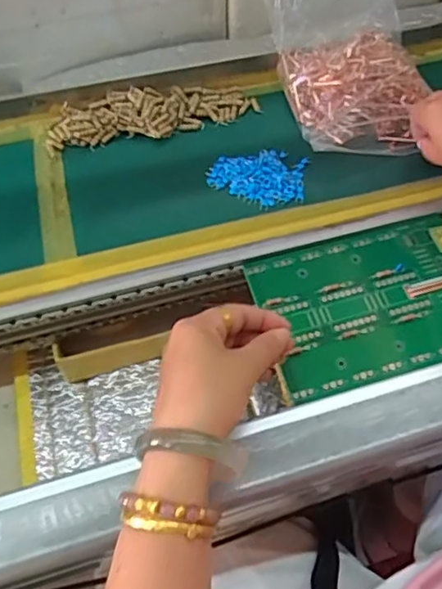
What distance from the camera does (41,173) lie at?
52.0cm

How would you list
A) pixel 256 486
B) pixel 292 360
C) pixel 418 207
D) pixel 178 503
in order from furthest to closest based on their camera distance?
pixel 418 207 > pixel 292 360 > pixel 256 486 > pixel 178 503

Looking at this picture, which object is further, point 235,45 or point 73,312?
point 235,45

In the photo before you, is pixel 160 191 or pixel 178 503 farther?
pixel 160 191

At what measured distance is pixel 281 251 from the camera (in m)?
0.485

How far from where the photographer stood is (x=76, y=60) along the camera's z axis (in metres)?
0.662

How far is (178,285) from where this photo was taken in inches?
18.89

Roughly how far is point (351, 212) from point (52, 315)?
0.256 meters

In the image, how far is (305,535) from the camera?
0.571m

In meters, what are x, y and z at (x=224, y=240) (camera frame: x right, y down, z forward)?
(0.003, -0.044, 0.482)

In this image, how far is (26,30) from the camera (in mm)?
616

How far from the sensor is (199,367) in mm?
355

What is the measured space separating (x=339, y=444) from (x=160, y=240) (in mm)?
205

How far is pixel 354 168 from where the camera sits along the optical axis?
515 millimetres

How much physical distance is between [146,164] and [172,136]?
0.123ft

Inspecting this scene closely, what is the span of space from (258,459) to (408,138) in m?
0.321

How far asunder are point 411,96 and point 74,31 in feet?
1.213

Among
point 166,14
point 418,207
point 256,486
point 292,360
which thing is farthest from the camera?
point 166,14

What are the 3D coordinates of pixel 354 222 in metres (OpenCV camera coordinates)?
(0.113, -0.062, 0.499)

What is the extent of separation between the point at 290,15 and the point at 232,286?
26.9 centimetres

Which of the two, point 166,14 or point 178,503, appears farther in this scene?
point 166,14

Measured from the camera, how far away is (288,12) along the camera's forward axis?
540 millimetres

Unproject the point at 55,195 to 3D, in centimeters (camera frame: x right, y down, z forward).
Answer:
(-14.1, -8.5, 50.7)
